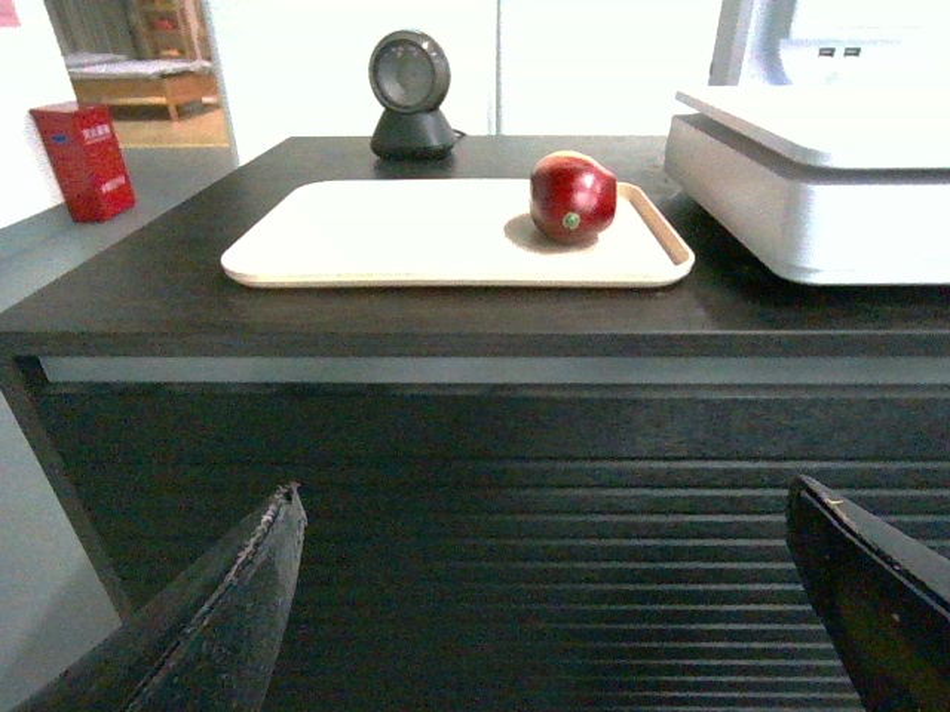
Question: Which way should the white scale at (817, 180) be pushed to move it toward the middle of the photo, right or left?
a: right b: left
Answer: b

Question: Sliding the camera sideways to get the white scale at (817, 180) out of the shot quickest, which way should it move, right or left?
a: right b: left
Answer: b

